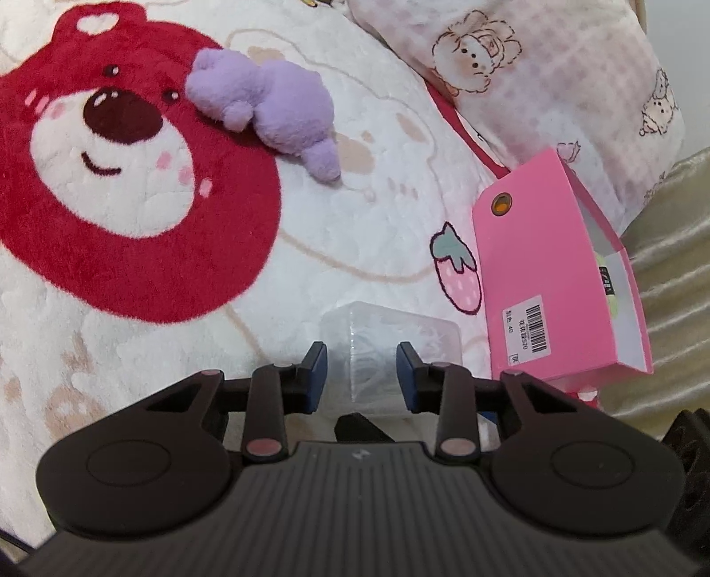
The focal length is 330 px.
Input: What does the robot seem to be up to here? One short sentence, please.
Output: It seems to be handling one of the small items lying on a bed.
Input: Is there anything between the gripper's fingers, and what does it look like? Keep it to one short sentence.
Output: A clear, box-shaped plastic object is between the fingers.
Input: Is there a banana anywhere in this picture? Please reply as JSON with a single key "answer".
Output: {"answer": "no"}
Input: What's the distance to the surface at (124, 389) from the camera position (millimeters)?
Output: 104 mm
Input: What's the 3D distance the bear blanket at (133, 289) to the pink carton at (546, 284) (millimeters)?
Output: 270 mm
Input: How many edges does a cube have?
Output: Twelve edges
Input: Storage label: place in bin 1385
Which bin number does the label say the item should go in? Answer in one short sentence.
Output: The label says it should go in bin 1385.
